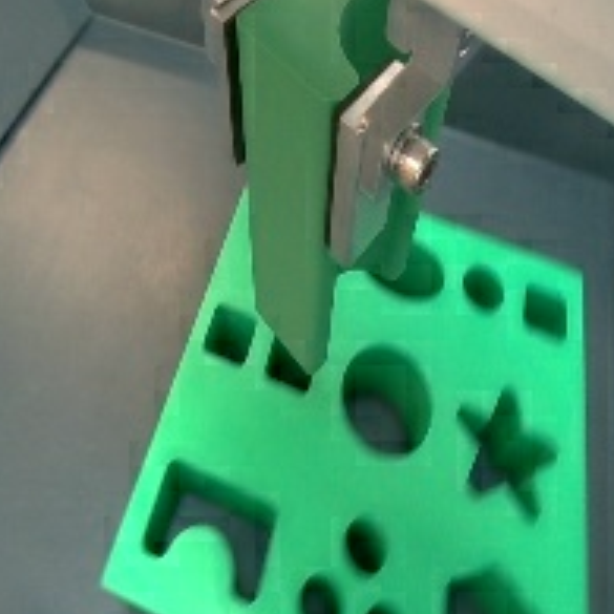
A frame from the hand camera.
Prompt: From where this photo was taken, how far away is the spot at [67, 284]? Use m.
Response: Close to 0.356 m.

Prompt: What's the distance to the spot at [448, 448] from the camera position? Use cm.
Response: Depth: 28.1 cm.

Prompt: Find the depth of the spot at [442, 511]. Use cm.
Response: 26.7 cm, roughly.

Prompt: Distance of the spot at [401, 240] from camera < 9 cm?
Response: nope

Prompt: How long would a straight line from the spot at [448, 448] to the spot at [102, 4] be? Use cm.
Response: They're about 44.8 cm apart.

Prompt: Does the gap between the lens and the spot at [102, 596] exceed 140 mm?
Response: yep

